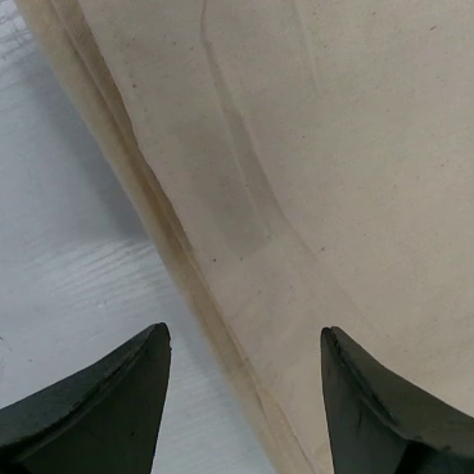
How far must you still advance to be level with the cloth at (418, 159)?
The along-axis distance from the fingertips to the cloth works out to 0.068 meters.

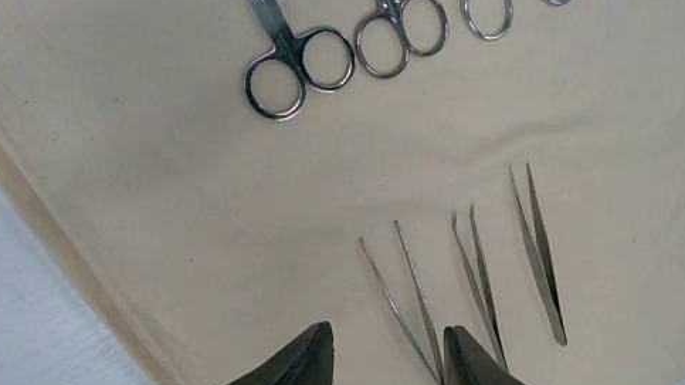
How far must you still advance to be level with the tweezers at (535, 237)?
The along-axis distance from the fingertips to the tweezers at (535, 237) works out to 0.146 meters.

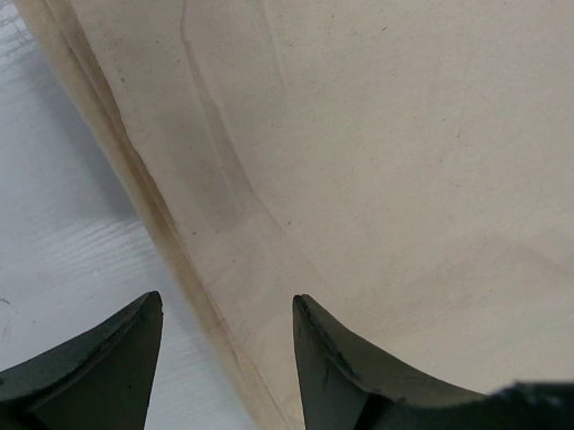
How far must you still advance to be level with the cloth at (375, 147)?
The along-axis distance from the fingertips to the cloth works out to 0.069 meters.

